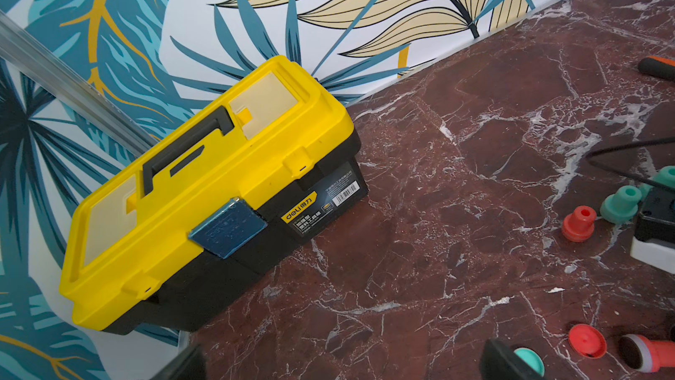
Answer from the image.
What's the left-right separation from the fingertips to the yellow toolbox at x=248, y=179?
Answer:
102mm to the left
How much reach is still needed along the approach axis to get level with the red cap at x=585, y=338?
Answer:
approx. 114mm
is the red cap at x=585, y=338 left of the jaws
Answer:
no
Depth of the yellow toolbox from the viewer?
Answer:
approx. 301mm
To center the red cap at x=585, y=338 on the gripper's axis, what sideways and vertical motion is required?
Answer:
224mm to the right, then 142mm down
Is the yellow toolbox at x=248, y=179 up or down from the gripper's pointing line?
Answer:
down
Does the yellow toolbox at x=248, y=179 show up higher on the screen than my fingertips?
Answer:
yes
